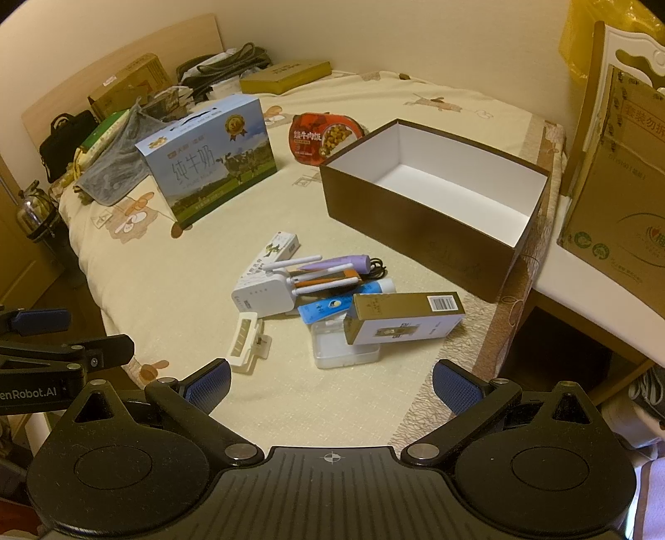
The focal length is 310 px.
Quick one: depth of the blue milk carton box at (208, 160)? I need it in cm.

The blue milk carton box at (208, 160) sits about 58.3 cm away.

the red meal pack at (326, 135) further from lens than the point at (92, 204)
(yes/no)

No

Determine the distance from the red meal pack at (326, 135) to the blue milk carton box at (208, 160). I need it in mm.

~272 mm

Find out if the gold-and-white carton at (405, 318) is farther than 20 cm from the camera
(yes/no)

Yes

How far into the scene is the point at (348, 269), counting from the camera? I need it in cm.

The point at (348, 269) sits about 41.2 cm away.

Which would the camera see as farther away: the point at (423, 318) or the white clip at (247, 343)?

The white clip at (247, 343) is the more distant one.

